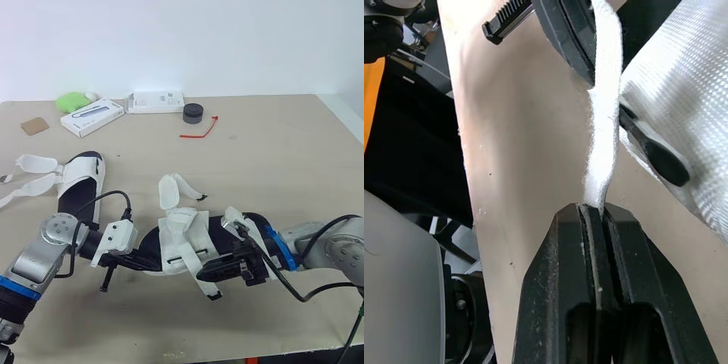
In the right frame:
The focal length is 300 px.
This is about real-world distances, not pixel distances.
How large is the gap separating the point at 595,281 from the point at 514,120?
0.190 m

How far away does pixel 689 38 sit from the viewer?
0.278 feet

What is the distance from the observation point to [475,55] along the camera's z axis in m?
0.325

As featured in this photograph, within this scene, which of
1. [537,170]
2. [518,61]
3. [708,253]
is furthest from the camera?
[518,61]

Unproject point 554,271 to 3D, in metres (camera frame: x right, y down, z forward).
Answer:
(0.002, 0.019, 0.062)

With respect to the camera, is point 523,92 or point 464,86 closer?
point 523,92

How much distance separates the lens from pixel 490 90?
0.277 metres

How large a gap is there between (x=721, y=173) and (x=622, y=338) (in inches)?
1.64

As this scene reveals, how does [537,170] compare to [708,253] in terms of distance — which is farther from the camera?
[537,170]

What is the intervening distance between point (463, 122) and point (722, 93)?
25.7cm

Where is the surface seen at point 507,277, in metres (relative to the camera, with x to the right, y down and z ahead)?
(-0.023, 0.058, 0.182)

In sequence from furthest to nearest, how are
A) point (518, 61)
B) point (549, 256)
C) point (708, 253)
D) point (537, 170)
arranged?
point (518, 61) > point (537, 170) > point (708, 253) > point (549, 256)

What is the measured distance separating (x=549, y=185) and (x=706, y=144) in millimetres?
120

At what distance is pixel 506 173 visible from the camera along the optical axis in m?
0.217

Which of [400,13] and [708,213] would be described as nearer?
[708,213]

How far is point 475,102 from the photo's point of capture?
29.0 cm

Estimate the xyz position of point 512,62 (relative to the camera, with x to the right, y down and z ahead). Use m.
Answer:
(-0.030, -0.107, 0.267)

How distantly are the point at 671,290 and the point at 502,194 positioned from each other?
16.5 cm

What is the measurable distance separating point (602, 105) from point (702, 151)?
0.027m

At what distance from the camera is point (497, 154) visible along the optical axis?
235 mm

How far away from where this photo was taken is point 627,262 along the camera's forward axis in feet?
0.203

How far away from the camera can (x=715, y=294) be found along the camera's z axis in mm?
103

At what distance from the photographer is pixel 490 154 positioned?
242 mm
